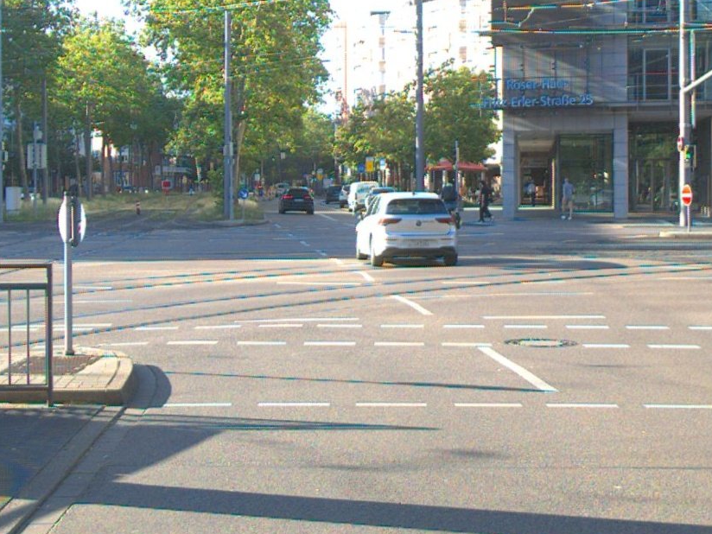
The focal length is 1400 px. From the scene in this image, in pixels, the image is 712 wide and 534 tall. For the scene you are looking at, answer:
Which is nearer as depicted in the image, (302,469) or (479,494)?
(479,494)

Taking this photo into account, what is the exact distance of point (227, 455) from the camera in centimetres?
822

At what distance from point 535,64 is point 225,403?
5533cm

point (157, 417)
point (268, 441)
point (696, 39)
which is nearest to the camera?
point (268, 441)

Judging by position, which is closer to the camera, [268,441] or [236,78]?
[268,441]

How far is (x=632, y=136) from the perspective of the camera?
67.8 metres

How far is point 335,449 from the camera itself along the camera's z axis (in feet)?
27.3

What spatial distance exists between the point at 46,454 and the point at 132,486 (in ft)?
3.44

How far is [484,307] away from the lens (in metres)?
18.2

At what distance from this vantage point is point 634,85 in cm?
5837

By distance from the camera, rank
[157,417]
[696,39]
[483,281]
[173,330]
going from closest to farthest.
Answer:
[157,417] → [173,330] → [483,281] → [696,39]

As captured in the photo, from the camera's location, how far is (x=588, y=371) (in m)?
12.0

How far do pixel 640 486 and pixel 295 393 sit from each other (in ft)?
13.0

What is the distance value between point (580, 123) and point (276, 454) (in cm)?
5651

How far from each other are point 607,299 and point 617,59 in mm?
45083

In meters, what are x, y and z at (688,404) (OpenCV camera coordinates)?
(2.43, 0.96, 10.23)

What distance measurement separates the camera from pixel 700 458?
8.20 meters

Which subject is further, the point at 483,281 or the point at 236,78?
the point at 236,78

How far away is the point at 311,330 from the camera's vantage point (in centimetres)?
1532

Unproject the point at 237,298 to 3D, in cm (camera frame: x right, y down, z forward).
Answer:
(-171, 43, 2015)

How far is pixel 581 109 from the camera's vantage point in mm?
63237

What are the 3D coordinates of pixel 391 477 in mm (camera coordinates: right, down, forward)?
(198, 1094, 7694)

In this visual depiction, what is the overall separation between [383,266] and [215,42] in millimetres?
42079
